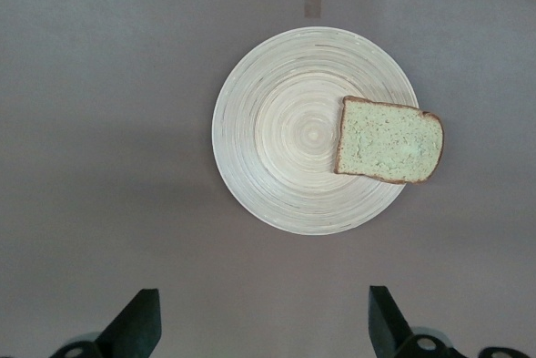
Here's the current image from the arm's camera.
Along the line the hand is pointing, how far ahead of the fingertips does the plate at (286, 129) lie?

Something like 38.1 cm.

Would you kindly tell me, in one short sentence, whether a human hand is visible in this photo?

No, there is no human hand in view.

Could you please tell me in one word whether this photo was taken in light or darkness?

Light

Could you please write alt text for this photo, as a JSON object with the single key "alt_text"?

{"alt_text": "A slice of bread rests over the right edge of a round, pale plate on a grey surface, with two black gripper fingers at the bottom of the view."}

